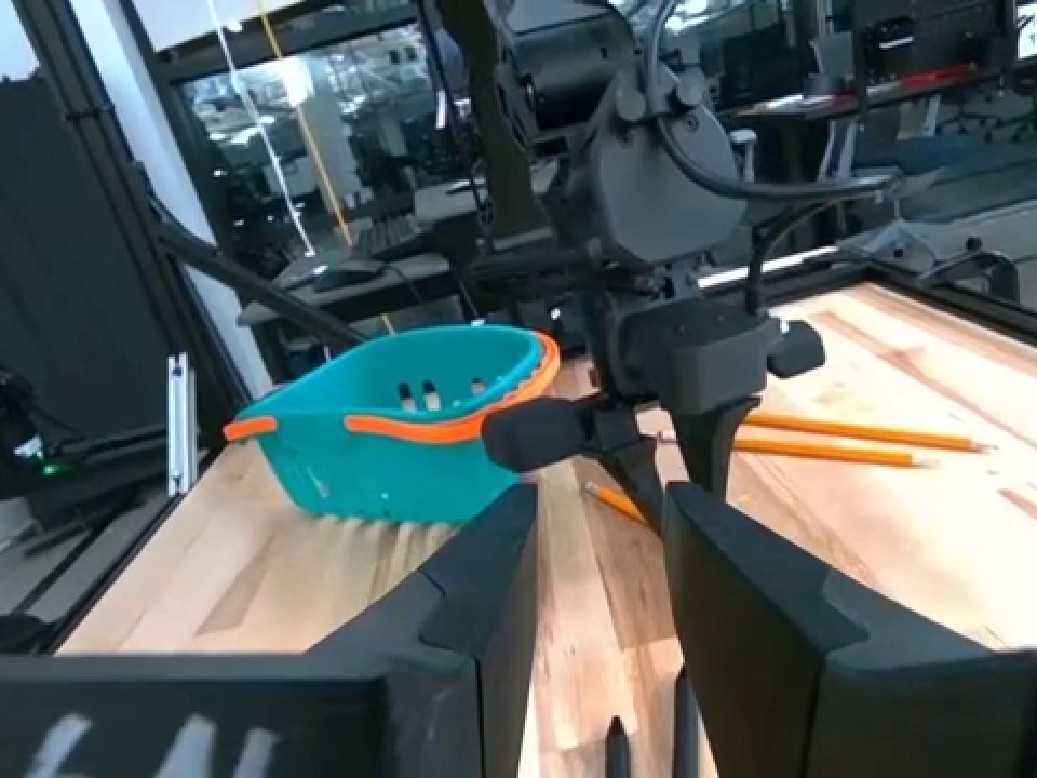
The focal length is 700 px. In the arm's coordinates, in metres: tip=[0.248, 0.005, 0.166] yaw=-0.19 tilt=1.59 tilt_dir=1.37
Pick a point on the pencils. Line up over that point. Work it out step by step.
Pencils: at (854, 431)
Spot straight below the gripper: below the picture
Error right in the picture ≈ 0.175 m
Error up in the picture ≈ 0.350 m
Picture right, in the arm's axes = (cos(yaw), sin(yaw)) = (cos(-0.19), sin(-0.19)) = (0.982, -0.189)
Picture up, in the arm's axes = (-sin(yaw), cos(yaw)) = (0.189, 0.982)
Move = error right * picture right + error up * picture up = 0.175 * (0.982, -0.189) + 0.350 * (0.189, 0.982) = (0.238, 0.311) m
New position = tip + move = (0.248, 0.005) + (0.238, 0.311) = (0.486, 0.316) m
Length of the move = sqrt(0.238^2 + 0.311^2) = 0.392 m
Lined up before the move (within 0.02 m)? 0.392 >= 0.02, so no
